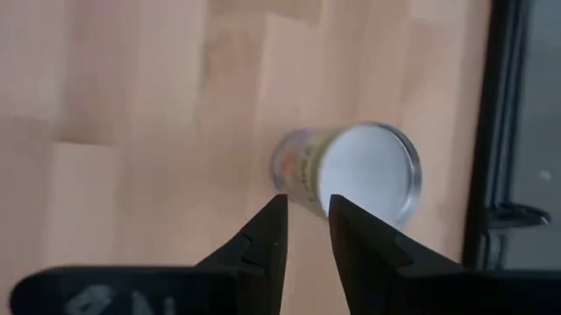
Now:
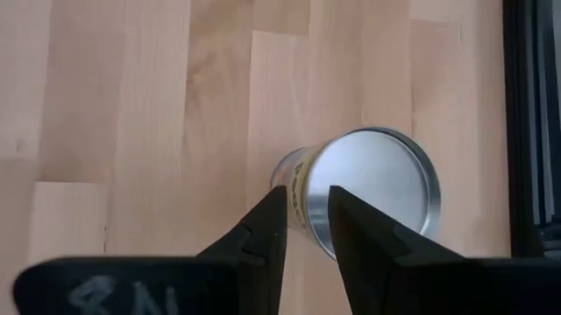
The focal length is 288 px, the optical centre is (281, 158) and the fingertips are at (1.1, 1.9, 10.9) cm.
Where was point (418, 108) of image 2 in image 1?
[407, 102]
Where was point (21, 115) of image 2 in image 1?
[39, 75]
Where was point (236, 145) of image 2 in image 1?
[245, 120]
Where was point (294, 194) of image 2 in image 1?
[303, 173]
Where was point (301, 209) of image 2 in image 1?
[313, 185]
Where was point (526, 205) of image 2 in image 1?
[482, 191]
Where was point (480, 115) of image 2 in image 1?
[458, 113]
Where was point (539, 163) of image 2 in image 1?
[497, 156]
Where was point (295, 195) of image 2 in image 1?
[305, 174]
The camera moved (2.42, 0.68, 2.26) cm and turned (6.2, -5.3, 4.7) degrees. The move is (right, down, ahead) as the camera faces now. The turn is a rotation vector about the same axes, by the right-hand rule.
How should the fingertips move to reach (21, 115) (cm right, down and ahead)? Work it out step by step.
Same point in image 1: (39, 75)
Lens distortion: small
Without the rotation = (39, 75) rotated by (-6.2, 5.3, -4.7) degrees = (81, 129)
Parallax in x = 81 - 21 = 60 px
Pixels from centre = 81 - 281 = -200 px
Depth = (focal length × move right - pixels from centre × move ahead) / parallax = (288 × 2.42 - (-200) × 2.26) / 60 = (696.96 - (-452)) / 60 = 1148.96 / 60 = 19.1 cm
Right of the camera ≈ -17.5 cm
Down from the camera ≈ -2.9 cm
Offset = (right, down, depth) - fingertips = (-17.5, -2.9, 19.1) - (1.1, 1.9, 10.9) = (-18.6, -4.8, 8.2) cm
Would the fingertips close on that exact spot? no
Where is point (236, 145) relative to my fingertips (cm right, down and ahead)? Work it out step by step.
Same point in image 1: (245, 120)
Lens distortion: small
Without the rotation = (245, 120) rotated by (-6.2, 5.3, -4.7) degrees = (270, 153)
Parallax in x = 270 - 236 = 34 px
Pixels from centre = 270 - 281 = -11 px
Depth = (focal length × move right - pixels from centre × move ahead) / parallax = (288 × 2.42 - (-11) × 2.26) / 34 = (696.96 - (-24.86)) / 34 = 721.82 / 34 = 21.2 cm
Right of the camera = (x - centre x) × depth / focal length = (236 - 281) × 21.2 / 288 = -3.3 cm
Down from the camera = (y - centre y) × depth / focal length = (145 - 158) × 21.2 / 288 = -1.0 cm
Offset = (right, down, depth) - fingertips = (-3.3, -1.0, 21.2) - (1.1, 1.9, 10.9) = (-4.4, -2.9, 10.3) cm
Would the fingertips close on that exact spot? no
